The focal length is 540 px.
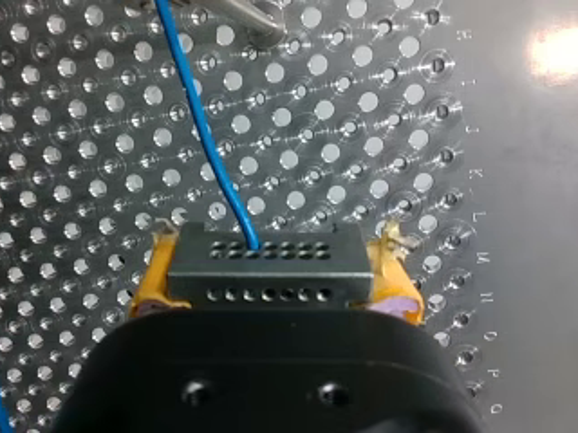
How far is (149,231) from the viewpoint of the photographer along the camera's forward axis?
27.9cm

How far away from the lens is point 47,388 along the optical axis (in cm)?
31.0

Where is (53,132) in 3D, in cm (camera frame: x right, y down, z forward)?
(-12.0, -4.3, 27.2)

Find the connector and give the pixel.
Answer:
(266,260)

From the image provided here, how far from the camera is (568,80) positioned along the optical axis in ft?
0.782

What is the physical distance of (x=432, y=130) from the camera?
25.0cm

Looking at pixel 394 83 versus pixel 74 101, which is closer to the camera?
pixel 394 83

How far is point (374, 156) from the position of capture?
0.840 feet

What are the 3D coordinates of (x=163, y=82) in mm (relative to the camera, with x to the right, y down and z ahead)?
(-60, -65, 259)

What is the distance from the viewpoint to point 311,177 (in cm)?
26.3

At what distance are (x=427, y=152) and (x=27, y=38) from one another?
20.0 cm

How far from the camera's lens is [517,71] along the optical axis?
240 mm

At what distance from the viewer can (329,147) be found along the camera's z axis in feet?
0.845

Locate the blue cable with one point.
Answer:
(197, 116)

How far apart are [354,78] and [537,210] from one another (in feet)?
0.338

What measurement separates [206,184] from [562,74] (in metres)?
0.167

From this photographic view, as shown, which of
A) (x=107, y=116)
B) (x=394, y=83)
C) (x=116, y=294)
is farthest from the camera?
(x=116, y=294)

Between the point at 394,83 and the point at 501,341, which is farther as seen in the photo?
the point at 501,341

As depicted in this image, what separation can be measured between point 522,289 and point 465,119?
86 millimetres
